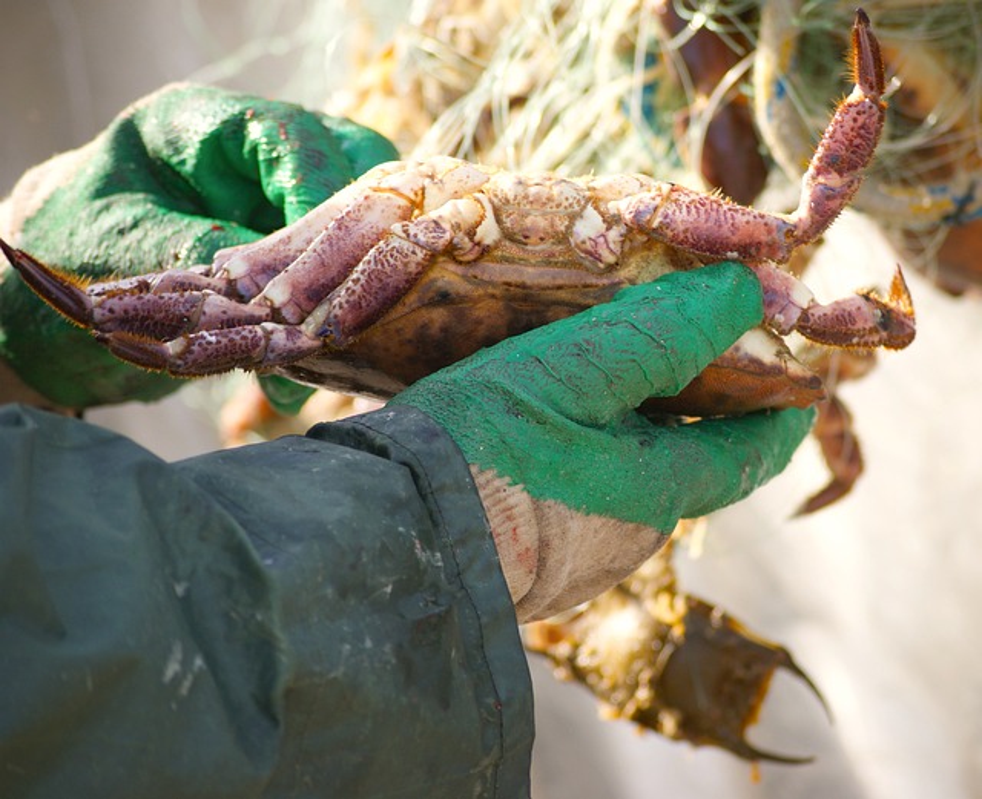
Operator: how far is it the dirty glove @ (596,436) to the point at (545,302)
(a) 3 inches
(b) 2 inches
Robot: (a) 3 inches
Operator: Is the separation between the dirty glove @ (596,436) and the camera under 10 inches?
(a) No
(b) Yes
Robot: (a) No
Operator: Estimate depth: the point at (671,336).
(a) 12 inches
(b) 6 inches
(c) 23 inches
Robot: (c) 23 inches
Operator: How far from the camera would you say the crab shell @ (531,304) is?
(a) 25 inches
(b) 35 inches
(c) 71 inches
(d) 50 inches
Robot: (a) 25 inches
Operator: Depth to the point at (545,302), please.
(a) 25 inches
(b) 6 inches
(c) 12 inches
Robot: (a) 25 inches
